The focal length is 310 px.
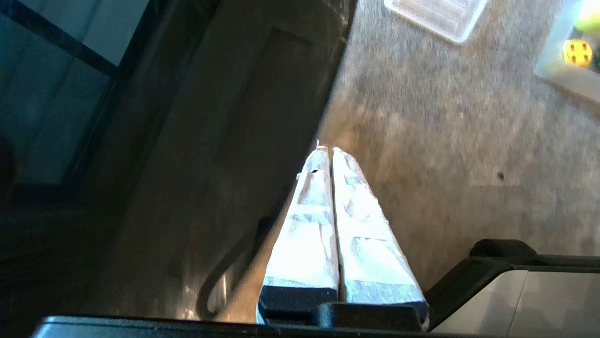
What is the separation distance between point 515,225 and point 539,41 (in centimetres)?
38.1

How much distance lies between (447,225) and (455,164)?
0.402 ft

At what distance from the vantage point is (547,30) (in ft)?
2.03

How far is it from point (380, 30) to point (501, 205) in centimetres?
42.9

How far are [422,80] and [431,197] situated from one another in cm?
23.8

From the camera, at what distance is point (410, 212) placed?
1.964 feet

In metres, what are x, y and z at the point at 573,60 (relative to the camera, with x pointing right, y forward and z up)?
(0.511, 0.561, 0.214)

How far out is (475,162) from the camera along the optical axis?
0.60 m

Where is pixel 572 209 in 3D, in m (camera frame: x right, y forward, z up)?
(0.535, 0.591, -0.069)

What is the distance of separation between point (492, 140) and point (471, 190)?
0.11m

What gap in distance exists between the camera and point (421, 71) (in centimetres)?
61.8

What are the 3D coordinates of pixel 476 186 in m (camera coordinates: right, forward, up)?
(0.350, 0.599, -0.023)

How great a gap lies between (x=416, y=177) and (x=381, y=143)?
3.86 inches

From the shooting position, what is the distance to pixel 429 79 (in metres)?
0.62

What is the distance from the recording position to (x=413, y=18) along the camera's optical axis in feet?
2.05

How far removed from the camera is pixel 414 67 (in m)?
0.62

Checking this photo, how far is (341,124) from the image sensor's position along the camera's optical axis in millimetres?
614

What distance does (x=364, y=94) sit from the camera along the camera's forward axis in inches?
24.29
